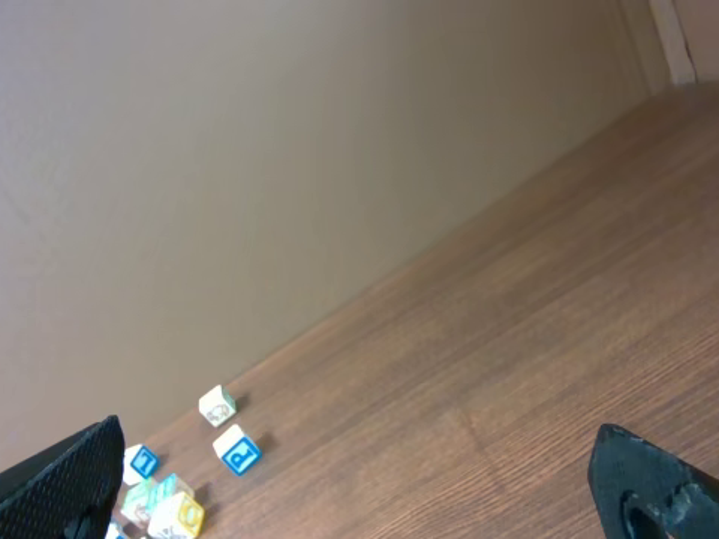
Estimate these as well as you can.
3D dist pixel (168,35) to pixel (668,370) ... 554mm
pixel (650,78) camera distance ... 637mm
pixel (256,328) camera depth ... 636mm
range to pixel (168,35) ... 521mm
point-to-point distance pixel (104,99)–pixel (256,328) ... 320mm
pixel (104,99) distance to camera ... 526mm
